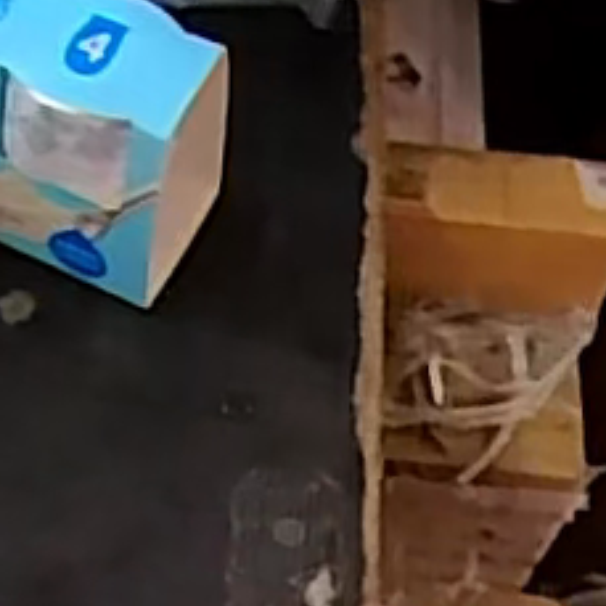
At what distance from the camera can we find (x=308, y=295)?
1.916 ft

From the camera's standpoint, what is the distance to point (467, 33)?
2.452 ft

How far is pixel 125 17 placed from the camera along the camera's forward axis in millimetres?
521

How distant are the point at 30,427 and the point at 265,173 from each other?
0.141 meters

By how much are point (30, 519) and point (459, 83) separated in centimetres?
34.5

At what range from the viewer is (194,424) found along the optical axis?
0.550 metres

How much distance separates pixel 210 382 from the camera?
22.06 inches

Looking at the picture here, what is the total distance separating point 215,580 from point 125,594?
32 mm

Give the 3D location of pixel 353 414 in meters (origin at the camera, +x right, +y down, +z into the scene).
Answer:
(0.019, 0.042, 0.560)

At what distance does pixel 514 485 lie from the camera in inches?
28.06

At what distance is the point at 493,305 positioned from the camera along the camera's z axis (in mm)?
712

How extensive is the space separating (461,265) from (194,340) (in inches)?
6.70

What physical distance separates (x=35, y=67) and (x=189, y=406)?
137mm

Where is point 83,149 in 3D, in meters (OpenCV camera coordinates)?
(-0.075, -0.052, 0.508)

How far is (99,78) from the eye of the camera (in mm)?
504

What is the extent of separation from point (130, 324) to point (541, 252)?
21.2 centimetres

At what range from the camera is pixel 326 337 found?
0.579m

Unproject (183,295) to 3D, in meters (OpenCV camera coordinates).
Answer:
(-0.045, -0.003, 0.571)
